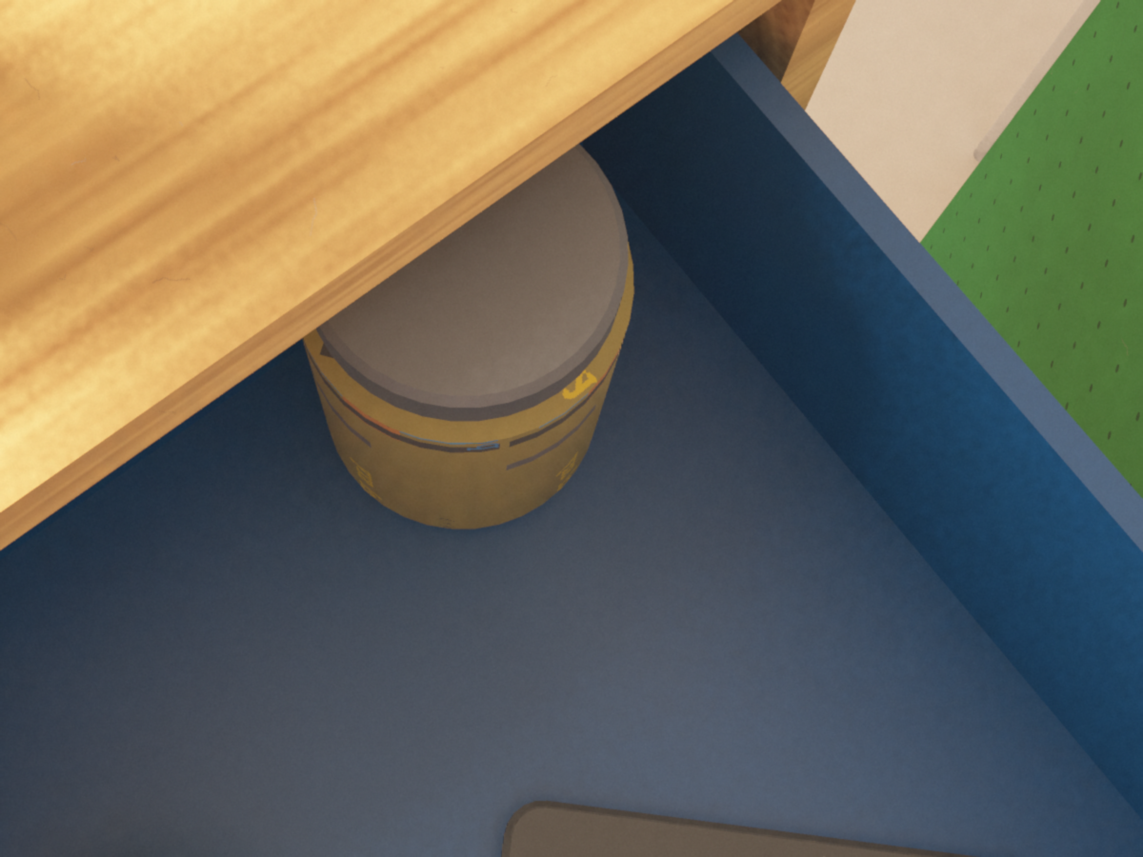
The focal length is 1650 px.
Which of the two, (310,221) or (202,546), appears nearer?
(310,221)

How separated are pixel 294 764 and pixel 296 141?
0.633 feet

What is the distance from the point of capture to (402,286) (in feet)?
1.135

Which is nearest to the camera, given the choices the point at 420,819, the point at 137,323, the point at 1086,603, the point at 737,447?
the point at 137,323

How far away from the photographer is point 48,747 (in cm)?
43.5

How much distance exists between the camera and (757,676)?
17.81 inches

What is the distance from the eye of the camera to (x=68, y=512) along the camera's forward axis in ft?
1.480

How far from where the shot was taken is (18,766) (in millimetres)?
433

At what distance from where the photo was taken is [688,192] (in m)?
0.440

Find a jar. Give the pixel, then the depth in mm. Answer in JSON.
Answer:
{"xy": [484, 354], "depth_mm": 343}

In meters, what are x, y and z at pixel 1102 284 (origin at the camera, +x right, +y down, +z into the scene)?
(0.212, -0.058, 0.657)

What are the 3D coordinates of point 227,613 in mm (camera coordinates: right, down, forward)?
(-94, 50, 447)

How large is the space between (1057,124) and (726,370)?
14.74 inches

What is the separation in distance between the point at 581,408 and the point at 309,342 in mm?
63

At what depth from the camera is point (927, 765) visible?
44.9cm

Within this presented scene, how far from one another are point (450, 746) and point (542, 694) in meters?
0.028

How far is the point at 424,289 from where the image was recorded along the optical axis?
0.346 meters

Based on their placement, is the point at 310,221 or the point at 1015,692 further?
the point at 1015,692
